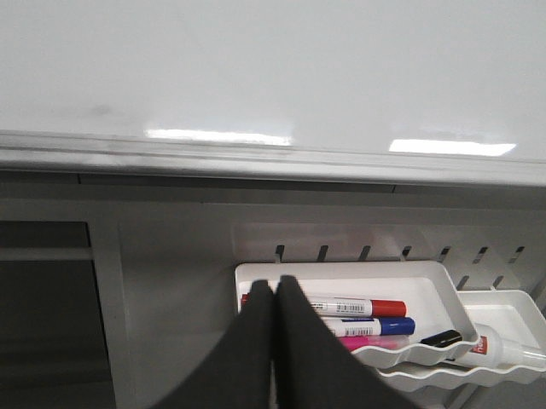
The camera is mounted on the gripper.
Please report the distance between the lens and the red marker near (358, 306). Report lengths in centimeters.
37.1 cm
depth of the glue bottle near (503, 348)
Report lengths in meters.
0.377 m
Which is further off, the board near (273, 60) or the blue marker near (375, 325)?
The blue marker
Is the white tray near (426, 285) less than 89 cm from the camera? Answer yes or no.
Yes
